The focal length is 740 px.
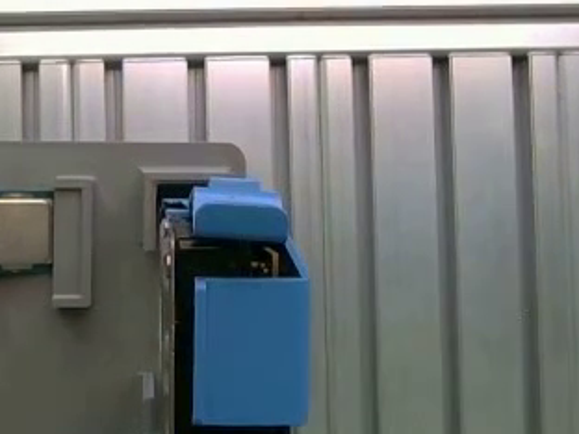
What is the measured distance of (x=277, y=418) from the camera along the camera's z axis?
0.407 ft

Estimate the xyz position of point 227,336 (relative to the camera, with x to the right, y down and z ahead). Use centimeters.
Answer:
(-1.0, 2.0, 12.2)

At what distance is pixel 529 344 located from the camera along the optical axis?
37.8cm

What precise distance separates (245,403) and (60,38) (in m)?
0.256

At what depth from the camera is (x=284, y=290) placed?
0.124 meters

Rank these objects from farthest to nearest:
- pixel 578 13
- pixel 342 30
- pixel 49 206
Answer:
pixel 578 13
pixel 342 30
pixel 49 206

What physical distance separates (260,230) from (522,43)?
281 mm

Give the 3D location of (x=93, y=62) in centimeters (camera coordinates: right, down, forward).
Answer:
(-9.2, -7.3, 33.3)

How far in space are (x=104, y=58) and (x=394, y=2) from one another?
0.142 m

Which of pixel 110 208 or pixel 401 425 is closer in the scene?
pixel 110 208

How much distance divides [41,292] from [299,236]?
0.123 metres

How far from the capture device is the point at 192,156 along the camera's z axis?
0.338 m

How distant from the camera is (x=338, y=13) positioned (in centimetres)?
35.5

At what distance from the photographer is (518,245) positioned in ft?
1.232

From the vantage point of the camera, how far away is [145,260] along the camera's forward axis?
1.100 feet

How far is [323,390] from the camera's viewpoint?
1.179ft

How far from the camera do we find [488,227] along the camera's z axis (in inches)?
14.67

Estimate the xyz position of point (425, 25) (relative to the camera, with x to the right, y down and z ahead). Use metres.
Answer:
(0.065, -0.093, 0.363)

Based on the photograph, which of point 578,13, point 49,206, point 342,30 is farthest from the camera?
point 578,13

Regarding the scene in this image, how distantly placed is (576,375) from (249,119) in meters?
0.199

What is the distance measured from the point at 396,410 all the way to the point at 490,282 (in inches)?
2.99

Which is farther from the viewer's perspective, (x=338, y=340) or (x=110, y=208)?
(x=338, y=340)

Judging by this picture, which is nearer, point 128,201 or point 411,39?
point 128,201
